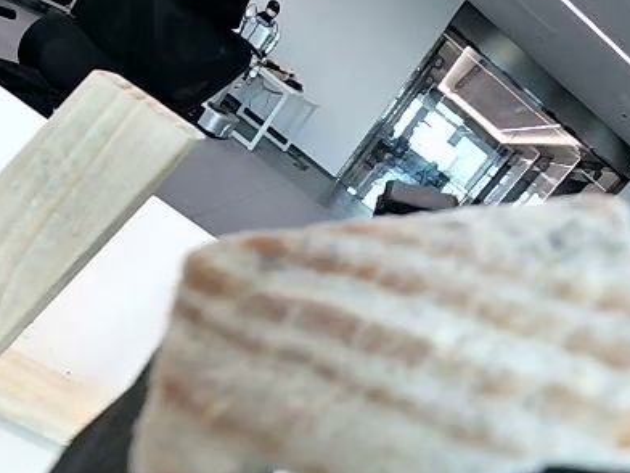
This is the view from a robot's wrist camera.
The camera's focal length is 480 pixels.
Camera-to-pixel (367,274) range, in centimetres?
6.2 centimetres

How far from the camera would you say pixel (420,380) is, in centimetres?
5.4 centimetres

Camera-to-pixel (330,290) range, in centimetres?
6.1 centimetres

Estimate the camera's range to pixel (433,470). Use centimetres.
5.4 centimetres

